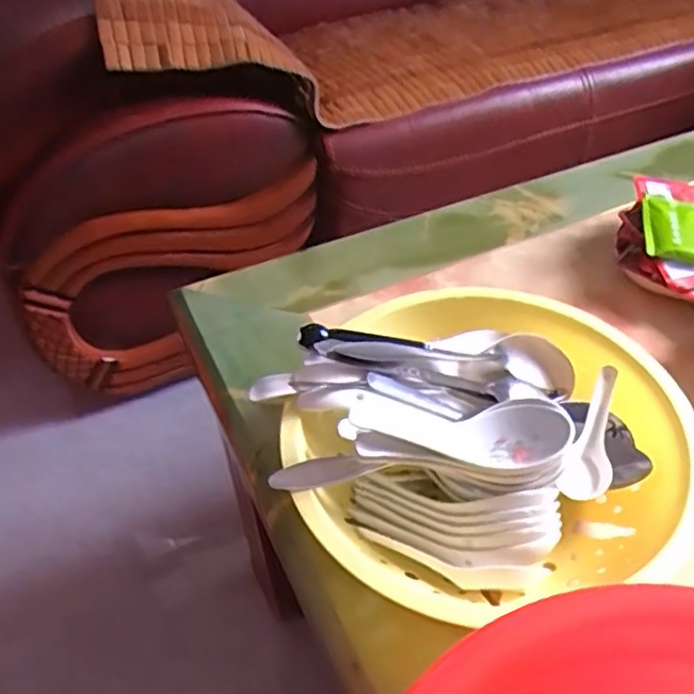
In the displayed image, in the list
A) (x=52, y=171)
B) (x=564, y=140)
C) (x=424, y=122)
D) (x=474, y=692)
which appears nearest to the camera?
(x=474, y=692)

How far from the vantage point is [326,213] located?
105.3 cm

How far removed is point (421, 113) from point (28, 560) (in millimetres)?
899

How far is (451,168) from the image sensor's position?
1091 millimetres

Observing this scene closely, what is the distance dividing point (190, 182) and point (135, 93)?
0.140 metres

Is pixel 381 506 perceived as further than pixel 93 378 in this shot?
No

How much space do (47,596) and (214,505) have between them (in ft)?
0.856

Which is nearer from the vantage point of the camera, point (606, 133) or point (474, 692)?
point (474, 692)

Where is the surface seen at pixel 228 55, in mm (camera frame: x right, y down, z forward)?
(-165, -406, 948)

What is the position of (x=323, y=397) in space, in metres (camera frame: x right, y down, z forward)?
(-0.015, 0.032, 0.431)

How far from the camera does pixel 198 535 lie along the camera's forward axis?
993mm

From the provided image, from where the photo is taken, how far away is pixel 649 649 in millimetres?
315

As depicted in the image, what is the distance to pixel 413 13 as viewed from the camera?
139.6cm

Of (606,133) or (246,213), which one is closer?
(246,213)

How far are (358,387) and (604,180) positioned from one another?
470 mm

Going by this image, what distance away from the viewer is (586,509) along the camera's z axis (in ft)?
1.458

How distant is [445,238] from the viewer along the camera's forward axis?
0.671 m

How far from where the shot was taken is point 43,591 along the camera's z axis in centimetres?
99.3

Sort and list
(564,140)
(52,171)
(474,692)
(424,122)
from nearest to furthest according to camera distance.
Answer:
(474,692) → (52,171) → (424,122) → (564,140)

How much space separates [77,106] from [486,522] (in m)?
0.835

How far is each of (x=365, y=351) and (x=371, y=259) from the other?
8.61 inches

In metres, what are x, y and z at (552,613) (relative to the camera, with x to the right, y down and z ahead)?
(0.094, 0.122, 0.308)

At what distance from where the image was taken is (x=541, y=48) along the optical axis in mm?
1161
